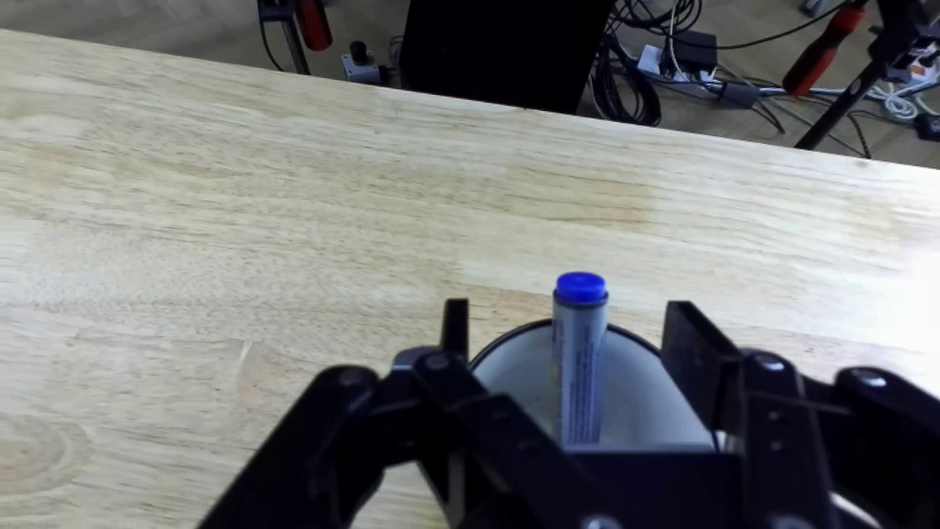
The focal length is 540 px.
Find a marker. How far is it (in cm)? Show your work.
Pixel: (579, 298)
Edge pixels: (552, 359), (601, 360)
Size in the image = sqrt((601 - 552)**2 + (360 - 359)**2) = 49 px
Actual size ~ 1.6 cm
Distance = focal length * actual size / size in the image = 540 * 1.6 / 49 = 17.6 cm
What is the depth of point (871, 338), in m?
0.303
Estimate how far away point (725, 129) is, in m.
1.317
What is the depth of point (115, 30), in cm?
131.2
